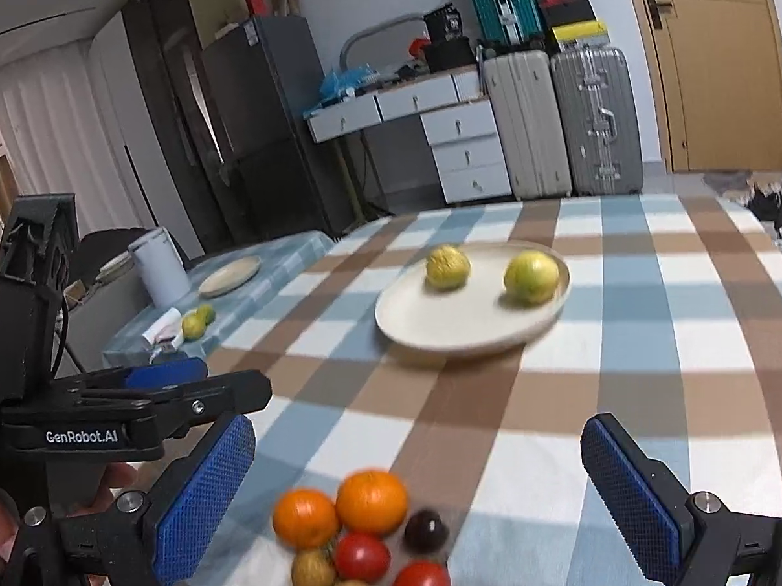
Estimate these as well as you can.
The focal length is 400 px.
(1) With one ping from a sonar on the camera, would it pick up the echo off the smoother yellow-green fruit at (530,279) after the one off the dark cherry at (426,533)?
Solution: Yes
(2) Claim one: the dark cherry at (426,533) is bigger than the smoother yellow-green fruit at (530,279). Claim two: the smoother yellow-green fruit at (530,279) is bigger than the dark cherry at (426,533). Which claim is true, claim one or claim two?
Solution: Claim two
(3) Suppose a drawer is sized exactly for the smoother yellow-green fruit at (530,279). Could the dark cherry at (426,533) go in it?
Solution: Yes
(4) Using screen coordinates where y increases downward, is the dy needed to move a cursor from the dark cherry at (426,533) to the smoother yellow-green fruit at (530,279) positive or negative?
Solution: Negative
(5) If the items were listed from top to bottom as they appear in the image, would the dark cherry at (426,533) come after the smoother yellow-green fruit at (530,279)?
Solution: Yes
(6) Is the smoother yellow-green fruit at (530,279) closer to the image's left edge than to its right edge?
Solution: No
